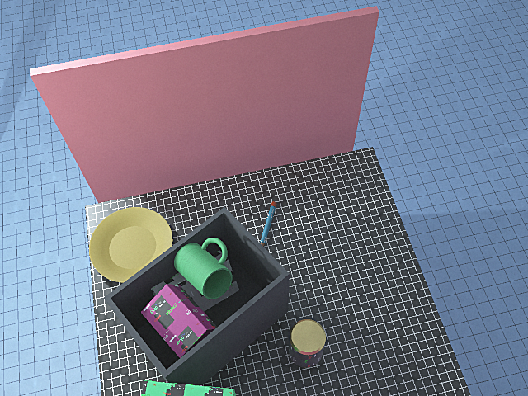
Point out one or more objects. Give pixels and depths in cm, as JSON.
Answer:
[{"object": "marker", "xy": [268, 223], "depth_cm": 143.6}, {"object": "plate", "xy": [129, 242], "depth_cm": 142.8}]

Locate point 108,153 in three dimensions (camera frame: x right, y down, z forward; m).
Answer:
(-0.408, -0.116, 1.546)

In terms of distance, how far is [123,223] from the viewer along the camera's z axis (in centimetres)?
144.8

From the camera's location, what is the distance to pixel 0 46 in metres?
2.72

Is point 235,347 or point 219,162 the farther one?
point 219,162

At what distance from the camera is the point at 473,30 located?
2.71m

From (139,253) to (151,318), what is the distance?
0.996 feet

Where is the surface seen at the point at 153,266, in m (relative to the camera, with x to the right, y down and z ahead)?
(-0.218, 0.134, 1.160)

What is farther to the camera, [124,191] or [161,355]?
[124,191]

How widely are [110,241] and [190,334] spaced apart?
424 millimetres

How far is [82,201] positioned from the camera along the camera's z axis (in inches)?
90.42

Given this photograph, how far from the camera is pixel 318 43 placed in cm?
137.3

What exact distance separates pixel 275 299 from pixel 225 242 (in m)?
0.20

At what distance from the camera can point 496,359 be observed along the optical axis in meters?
1.96

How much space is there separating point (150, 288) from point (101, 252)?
0.25m

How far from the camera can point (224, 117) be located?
1.53 metres

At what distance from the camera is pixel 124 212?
145.1 centimetres

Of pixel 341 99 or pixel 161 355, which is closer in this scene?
pixel 161 355
